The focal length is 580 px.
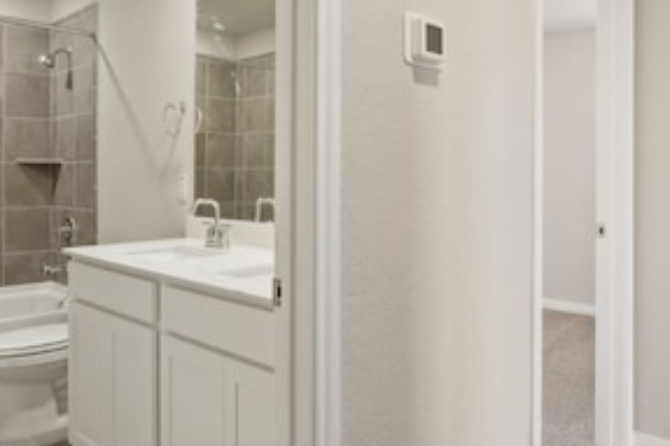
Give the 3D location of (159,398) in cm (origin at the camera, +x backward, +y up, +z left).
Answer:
(-197, -53, 53)

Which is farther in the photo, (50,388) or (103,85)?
(103,85)

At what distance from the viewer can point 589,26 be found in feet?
15.0

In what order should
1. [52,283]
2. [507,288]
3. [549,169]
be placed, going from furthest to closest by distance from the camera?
[549,169] > [52,283] > [507,288]

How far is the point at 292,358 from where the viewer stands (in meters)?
1.24

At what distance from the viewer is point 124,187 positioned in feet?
11.2

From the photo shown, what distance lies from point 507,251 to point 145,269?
45.6 inches

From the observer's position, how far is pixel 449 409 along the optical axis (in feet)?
5.04

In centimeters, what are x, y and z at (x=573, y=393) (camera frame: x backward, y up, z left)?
(-310, -90, -129)

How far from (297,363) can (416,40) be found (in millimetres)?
758

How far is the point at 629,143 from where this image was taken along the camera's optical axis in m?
2.32

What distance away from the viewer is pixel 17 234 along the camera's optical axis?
417 centimetres

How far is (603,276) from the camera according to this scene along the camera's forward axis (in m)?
2.42

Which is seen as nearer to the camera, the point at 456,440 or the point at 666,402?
the point at 456,440

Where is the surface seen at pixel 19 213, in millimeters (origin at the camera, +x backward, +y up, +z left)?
(-4183, 100, 2085)

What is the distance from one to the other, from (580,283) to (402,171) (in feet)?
13.7

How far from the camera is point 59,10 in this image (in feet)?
13.4

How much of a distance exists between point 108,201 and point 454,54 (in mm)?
2662

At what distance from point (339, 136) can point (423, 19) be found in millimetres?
387

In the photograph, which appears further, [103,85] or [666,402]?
[103,85]

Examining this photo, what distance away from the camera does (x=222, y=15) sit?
2655 mm

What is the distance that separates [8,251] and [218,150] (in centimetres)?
217

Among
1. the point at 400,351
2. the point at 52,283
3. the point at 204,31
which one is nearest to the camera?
the point at 400,351
